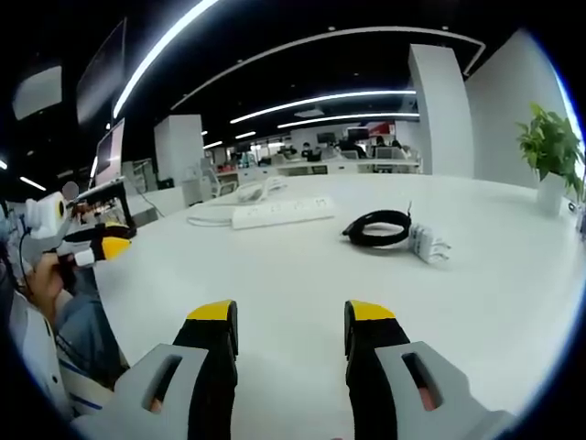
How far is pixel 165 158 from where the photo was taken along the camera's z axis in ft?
13.14

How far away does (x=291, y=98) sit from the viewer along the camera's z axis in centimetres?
434.7

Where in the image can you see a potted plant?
(549,152)

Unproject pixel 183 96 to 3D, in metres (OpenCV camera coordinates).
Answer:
(-2.346, -2.690, 3.141)

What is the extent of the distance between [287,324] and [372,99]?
5.54 m

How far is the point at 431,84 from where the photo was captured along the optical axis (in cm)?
156.7

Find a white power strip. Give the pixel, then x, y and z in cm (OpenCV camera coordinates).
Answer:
(282, 212), at (-1.6, -1.4, 37.9)

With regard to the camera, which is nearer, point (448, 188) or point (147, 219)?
point (448, 188)

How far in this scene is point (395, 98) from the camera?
13.005 feet

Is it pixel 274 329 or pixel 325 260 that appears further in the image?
pixel 325 260

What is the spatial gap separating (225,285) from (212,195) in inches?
143.98

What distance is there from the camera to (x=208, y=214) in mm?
529

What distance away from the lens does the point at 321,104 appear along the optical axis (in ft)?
15.24

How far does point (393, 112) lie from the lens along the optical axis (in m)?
4.24

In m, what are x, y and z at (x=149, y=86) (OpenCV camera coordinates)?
(-2.648, -2.496, 2.246)

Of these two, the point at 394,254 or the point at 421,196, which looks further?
the point at 421,196

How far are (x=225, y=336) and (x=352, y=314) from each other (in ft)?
0.21

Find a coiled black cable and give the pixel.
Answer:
[378, 226]

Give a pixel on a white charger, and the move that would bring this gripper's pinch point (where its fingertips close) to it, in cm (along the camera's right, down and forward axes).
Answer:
[427, 243], offset (14.2, -2.9, 5.0)

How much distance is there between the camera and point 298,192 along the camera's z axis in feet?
2.21

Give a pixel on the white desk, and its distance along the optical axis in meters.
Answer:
[301, 276], 0.210 meters

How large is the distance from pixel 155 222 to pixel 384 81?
463.2cm
